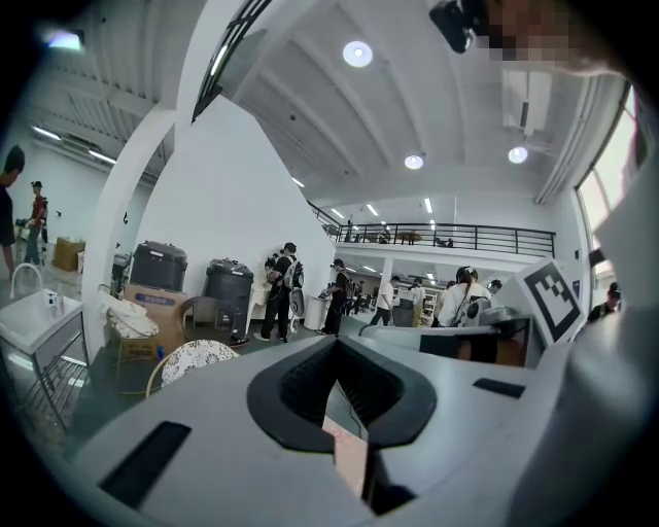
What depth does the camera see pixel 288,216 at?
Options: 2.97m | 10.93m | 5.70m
2.97m
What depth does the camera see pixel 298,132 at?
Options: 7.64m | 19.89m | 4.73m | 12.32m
4.73m
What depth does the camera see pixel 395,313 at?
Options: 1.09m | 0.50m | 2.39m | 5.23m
2.39m
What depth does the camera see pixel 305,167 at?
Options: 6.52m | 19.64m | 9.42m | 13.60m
6.52m
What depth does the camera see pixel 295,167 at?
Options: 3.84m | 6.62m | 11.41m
6.62m
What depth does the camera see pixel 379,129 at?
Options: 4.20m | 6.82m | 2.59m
4.20m
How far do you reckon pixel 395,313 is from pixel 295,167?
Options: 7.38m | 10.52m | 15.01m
7.38m
